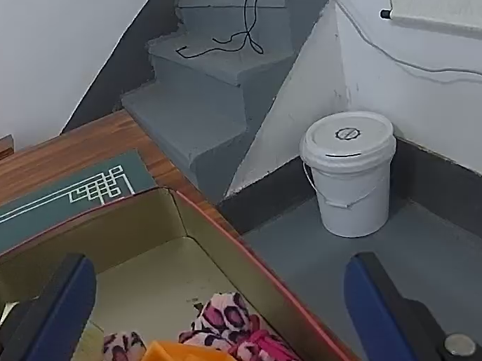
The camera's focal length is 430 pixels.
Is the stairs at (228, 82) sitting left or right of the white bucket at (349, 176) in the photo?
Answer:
left
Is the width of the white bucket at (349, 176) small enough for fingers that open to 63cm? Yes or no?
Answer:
yes
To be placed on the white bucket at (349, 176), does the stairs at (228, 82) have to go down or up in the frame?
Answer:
down
